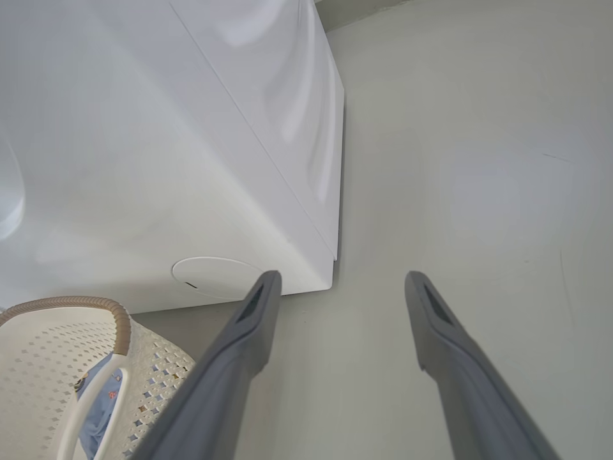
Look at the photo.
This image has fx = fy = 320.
Depth comparison of the round white cap seen at (215,276) and the basket seen at (19,371): the farther is the basket.
In the depth comparison of the spot at pixel (511,64) and the spot at pixel (148,57), the closer one is the spot at pixel (148,57).
The distance between the camera and the spot at pixel (389,408) comes out to 11 inches.
Looking at the spot at pixel (7,369) and the spot at pixel (58,261), what sits nearer the lens is the spot at pixel (58,261).
The 3D distance between the basket seen at (19,371) and the spot at pixel (389,408) comes to 19 inches.
